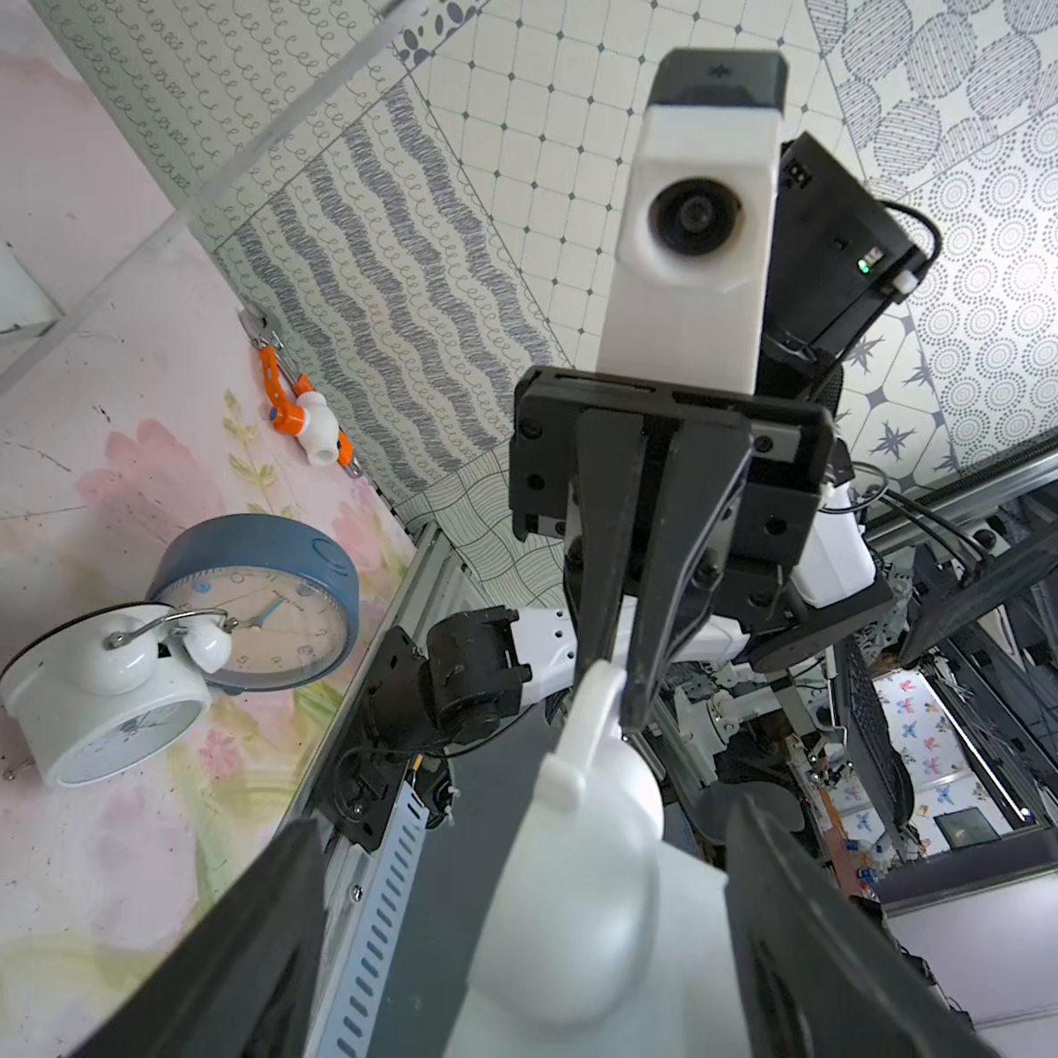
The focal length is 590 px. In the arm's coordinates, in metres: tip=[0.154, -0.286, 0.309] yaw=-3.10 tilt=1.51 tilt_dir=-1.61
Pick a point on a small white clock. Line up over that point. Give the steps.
Small white clock: pixel (107, 706)
Going straight down, the gripper lands at: (528, 850)
Error right in the picture ≈ -0.013 m
Error up in the picture ≈ 0.128 m
Picture right, in the arm's axes = (cos(yaw), sin(yaw)) = (cos(-3.10), sin(-3.10)) = (-0.999, -0.042)
Picture up, in the arm's axes = (-sin(yaw), cos(yaw)) = (0.042, -0.999)
Move = error right * picture right + error up * picture up = -0.013 * (-0.999, -0.042) + 0.128 * (0.042, -0.999) = (0.018, -0.127) m
New position = tip + move = (0.154, -0.286) + (0.018, -0.127) = (0.172, -0.413) m
Length of the move = sqrt(0.018^2 + (-0.127)^2) = 0.128 m
Lined up before moving (within 0.02 m)? 0.128 >= 0.02, so no
